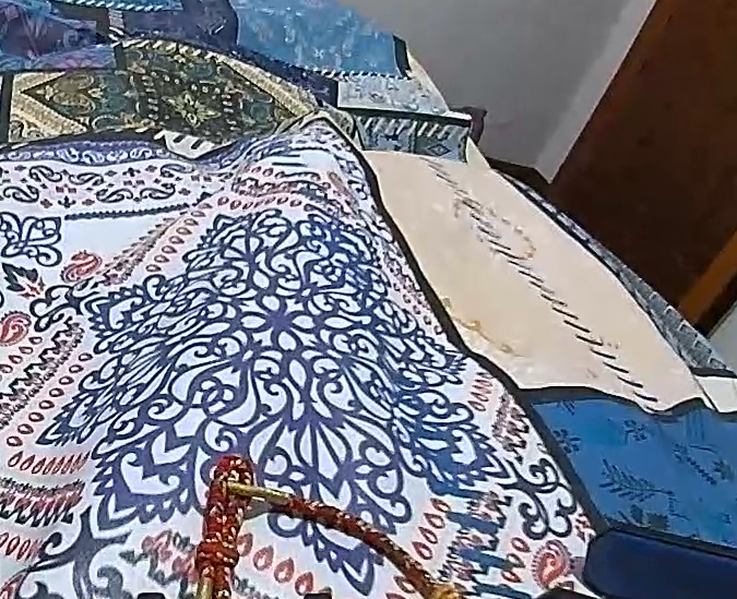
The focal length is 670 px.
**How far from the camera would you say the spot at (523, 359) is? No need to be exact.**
24 centimetres

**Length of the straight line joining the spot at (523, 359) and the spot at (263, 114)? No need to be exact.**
29 centimetres

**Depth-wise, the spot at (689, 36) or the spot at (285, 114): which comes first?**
The spot at (285, 114)

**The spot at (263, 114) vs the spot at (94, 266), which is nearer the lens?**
The spot at (94, 266)

